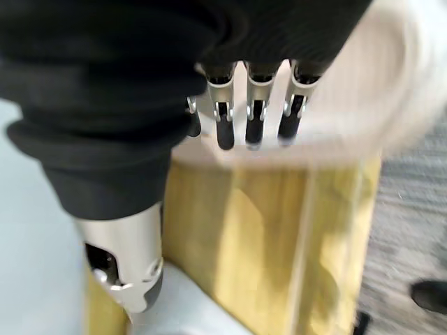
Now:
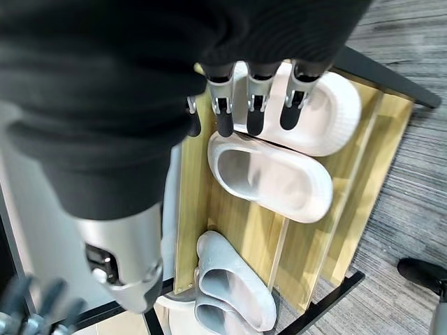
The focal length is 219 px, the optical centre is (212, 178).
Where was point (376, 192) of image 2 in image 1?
[373, 196]
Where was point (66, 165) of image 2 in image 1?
on the gripper
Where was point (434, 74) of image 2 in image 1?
hidden
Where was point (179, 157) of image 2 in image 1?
hidden
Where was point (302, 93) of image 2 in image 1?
on the gripper
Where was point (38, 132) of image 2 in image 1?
on the gripper
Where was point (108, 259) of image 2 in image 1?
on the gripper
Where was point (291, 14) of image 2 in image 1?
on the gripper
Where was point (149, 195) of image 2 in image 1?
on the gripper
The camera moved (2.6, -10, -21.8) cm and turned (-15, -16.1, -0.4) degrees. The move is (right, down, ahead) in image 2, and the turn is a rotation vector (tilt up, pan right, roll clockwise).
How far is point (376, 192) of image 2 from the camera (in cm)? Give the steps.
Match in image 1: (373, 196)
Lens distortion: small
Corrected for the turn = (373, 196) rotated by (15, 16.1, 0.4) degrees = (500, 136)
Parallax in x = 500 - 376 = 124 px
Pixels from centre = 500 - 212 = 288 px
Depth = (focal length · move right - pixels from centre · move ahead) / parallax = (219 · 2.6 - 288 · (-21.8)) / 124 = (569.4 - (-6278.4)) / 124 = 6847.8 / 124 = 55.2 cm
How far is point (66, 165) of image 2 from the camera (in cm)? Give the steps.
Match in image 1: it moves with the camera, so can't triangulate
Depth ≈ 5.2 cm
